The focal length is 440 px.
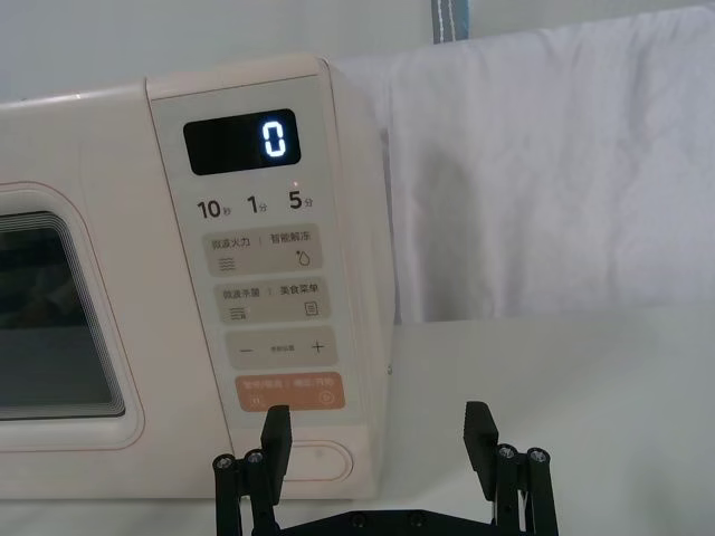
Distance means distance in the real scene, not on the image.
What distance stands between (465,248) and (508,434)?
275 millimetres

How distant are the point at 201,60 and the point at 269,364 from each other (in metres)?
0.65

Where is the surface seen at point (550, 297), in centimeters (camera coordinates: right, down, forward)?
(24.3, 3.4, 55.1)

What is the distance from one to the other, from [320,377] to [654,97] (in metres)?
0.49

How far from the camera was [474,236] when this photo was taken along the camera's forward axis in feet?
1.78

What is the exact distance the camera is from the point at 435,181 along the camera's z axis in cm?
52.8

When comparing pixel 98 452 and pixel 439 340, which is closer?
pixel 98 452

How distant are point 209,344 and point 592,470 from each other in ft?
0.81

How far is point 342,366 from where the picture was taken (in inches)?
8.98

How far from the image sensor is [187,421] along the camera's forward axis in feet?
0.82

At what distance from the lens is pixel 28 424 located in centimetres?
27.0

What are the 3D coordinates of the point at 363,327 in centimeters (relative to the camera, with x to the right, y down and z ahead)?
(0.4, 3.0, 23.1)

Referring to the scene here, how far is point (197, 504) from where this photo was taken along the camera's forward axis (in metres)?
0.28

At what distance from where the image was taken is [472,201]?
0.53 metres

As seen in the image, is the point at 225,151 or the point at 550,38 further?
the point at 550,38

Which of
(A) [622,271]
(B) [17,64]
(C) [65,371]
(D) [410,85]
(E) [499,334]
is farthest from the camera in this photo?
(B) [17,64]

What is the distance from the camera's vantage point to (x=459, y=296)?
0.56 m

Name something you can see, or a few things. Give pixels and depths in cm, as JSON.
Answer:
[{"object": "button", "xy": [318, 460], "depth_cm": 24.8}]
